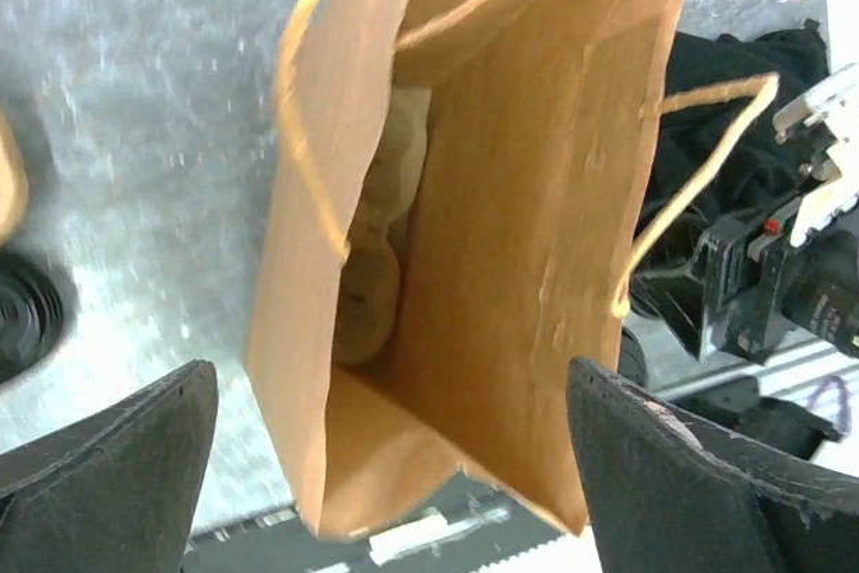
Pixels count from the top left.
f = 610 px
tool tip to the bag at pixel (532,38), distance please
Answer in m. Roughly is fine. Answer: 0.25 m.
